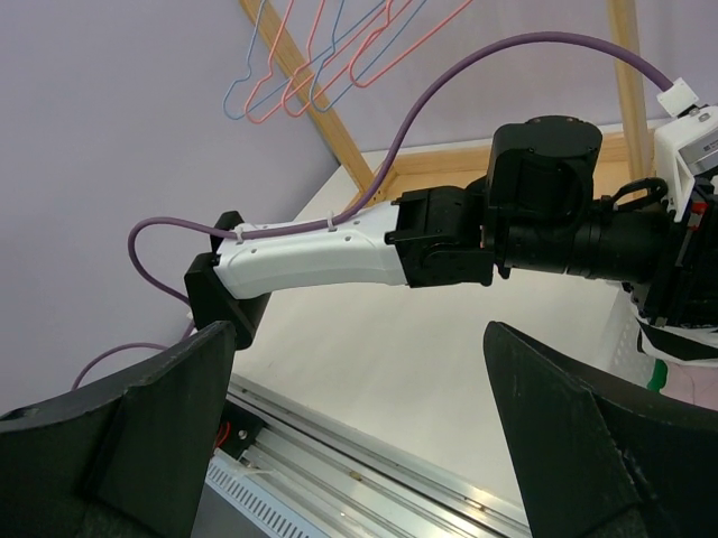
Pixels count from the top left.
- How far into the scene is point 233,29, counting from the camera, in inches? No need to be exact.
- 40 inches
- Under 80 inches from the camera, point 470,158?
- yep
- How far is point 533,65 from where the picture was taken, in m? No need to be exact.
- 0.82 metres
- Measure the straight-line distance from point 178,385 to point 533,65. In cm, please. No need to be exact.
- 90 centimetres
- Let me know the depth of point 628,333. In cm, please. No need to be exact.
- 44 centimetres
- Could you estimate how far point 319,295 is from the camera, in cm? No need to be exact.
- 87 centimetres
